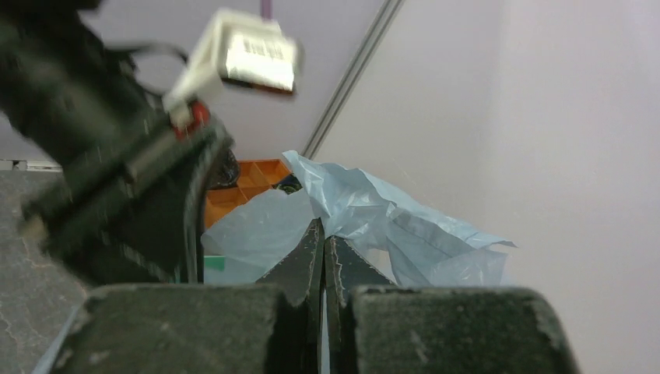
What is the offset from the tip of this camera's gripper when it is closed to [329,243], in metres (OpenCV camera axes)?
(0.002, 0.002, -0.038)

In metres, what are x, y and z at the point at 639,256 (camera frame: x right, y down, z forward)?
(0.428, 0.094, 0.459)

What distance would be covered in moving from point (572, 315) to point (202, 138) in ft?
1.98

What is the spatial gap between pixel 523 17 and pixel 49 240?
0.70 m

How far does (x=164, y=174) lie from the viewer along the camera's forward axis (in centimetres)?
16.9

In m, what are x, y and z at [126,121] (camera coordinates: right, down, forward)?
(-0.100, -0.033, 0.165)

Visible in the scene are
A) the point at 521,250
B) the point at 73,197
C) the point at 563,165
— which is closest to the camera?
the point at 73,197

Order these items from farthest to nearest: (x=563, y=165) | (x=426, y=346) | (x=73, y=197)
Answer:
(x=563, y=165), (x=73, y=197), (x=426, y=346)

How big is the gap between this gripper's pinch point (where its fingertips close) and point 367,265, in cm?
5.9

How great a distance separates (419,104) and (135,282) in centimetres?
67.5

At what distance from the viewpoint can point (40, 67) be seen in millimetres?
155

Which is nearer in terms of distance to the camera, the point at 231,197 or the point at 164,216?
the point at 164,216

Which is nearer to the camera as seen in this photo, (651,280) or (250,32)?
(250,32)

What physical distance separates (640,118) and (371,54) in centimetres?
55.0

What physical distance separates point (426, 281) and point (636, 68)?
1.774ft

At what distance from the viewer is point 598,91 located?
0.50 m

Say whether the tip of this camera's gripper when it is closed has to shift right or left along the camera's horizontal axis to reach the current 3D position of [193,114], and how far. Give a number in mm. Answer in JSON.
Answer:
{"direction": "left", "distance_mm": 67}

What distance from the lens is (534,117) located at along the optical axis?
0.56 metres

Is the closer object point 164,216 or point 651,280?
point 164,216

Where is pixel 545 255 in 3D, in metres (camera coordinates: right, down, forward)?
(0.355, 0.110, 0.543)

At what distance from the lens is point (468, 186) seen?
645 millimetres

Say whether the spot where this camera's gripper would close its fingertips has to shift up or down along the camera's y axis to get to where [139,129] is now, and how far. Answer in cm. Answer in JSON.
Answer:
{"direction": "up", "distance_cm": 4.5}

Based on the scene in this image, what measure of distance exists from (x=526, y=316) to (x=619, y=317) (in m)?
0.62

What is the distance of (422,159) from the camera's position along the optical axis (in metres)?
0.73

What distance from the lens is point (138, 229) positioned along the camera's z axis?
0.17 m

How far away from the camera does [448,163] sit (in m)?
0.68

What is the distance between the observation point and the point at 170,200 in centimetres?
17.3
